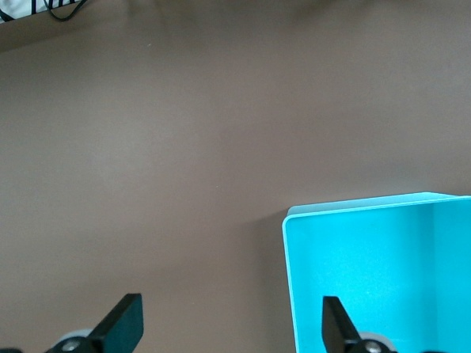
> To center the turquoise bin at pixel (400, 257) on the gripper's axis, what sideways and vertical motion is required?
right by 24 centimetres, then down by 8 centimetres
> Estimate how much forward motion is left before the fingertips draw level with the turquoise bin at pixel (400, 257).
approx. 29 centimetres
